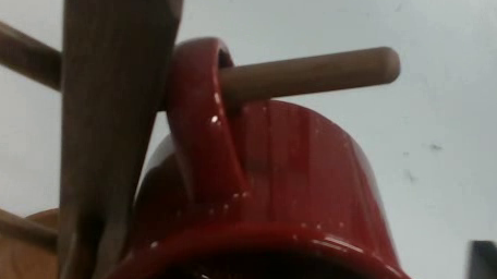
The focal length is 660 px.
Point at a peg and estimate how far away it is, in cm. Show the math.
Location: (319, 73)
Edge pixels: (222, 87), (400, 63)
Apparent size = sqrt((400 - 222)^2 + (87 - 63)^2) = 180 px
Actual size ≈ 4.1 cm
Distance = focal length * actual size / apparent size = 660 * 4.1 / 180 = 15.0 cm
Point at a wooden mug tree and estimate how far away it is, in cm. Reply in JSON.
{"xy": [119, 53], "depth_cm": 13.8}
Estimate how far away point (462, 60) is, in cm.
61.1
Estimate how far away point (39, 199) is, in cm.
43.8
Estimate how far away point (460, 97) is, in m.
0.589
